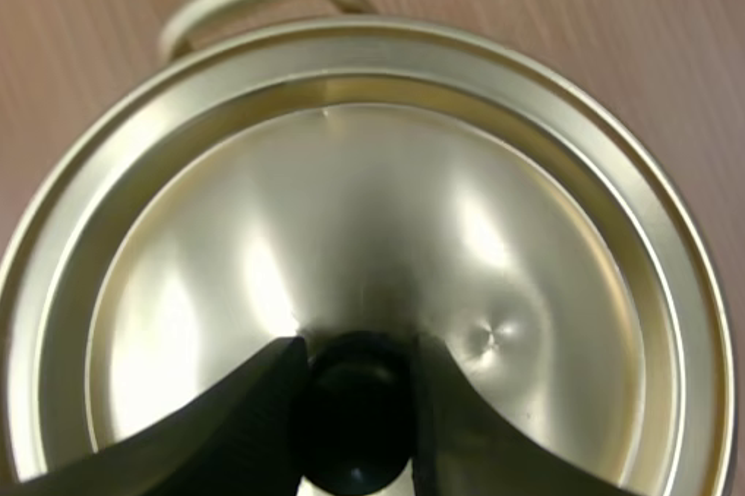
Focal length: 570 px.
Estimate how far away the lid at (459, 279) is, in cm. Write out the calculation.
Physical span ≈ 17.3 cm
Edges: (17, 233), (722, 307)
Span in the image = sqrt((722 - 17)^2 + (307 - 233)^2) = 709 px
Depth = focal length * physical span / span in the image = 570 * 17.3 / 709 = 13.9 cm
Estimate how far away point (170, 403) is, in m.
0.147
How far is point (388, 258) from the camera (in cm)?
15.0
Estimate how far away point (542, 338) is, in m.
0.150
